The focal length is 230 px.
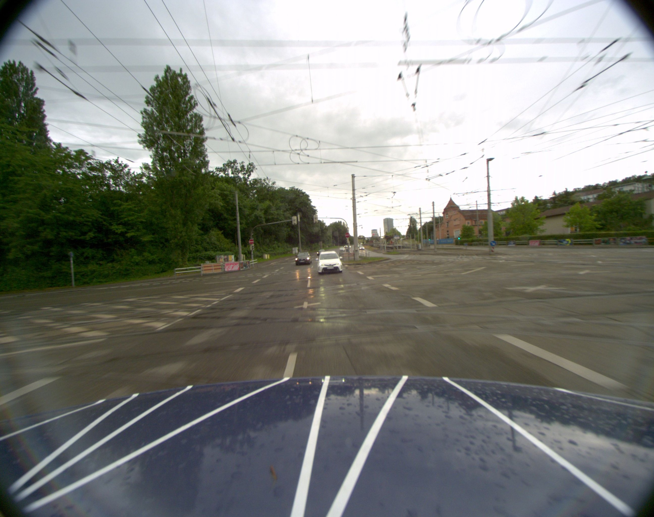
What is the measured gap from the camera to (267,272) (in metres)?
21.3

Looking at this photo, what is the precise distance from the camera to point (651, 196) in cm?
4050

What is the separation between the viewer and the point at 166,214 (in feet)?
94.4

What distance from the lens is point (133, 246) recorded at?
23.1m

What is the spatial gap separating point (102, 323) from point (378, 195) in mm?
23251

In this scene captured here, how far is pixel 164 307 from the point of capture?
839 cm

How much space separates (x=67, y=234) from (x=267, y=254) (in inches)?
1041

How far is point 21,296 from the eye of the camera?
14806 mm

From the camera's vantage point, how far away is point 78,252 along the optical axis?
785 inches

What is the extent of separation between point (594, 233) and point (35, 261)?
59568 millimetres

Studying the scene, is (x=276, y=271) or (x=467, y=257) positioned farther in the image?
(x=276, y=271)

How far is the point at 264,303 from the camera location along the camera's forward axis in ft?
26.9

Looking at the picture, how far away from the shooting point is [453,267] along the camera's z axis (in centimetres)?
853

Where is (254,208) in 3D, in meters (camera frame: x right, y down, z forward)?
(-14.85, -10.67, 46.47)

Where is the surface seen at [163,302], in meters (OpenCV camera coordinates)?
(-6.81, 1.70, 9.47)

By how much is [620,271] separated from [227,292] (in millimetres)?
13690

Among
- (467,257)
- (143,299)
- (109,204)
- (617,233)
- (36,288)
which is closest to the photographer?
(143,299)

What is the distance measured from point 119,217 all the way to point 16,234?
7.59 metres

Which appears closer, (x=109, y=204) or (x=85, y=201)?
(x=85, y=201)

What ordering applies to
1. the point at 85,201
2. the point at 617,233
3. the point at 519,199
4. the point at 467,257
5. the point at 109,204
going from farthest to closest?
the point at 519,199 → the point at 617,233 → the point at 109,204 → the point at 85,201 → the point at 467,257

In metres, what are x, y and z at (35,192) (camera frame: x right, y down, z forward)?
(-23.72, -5.49, 18.59)

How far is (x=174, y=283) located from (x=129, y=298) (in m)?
5.92

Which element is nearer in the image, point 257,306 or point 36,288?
point 257,306
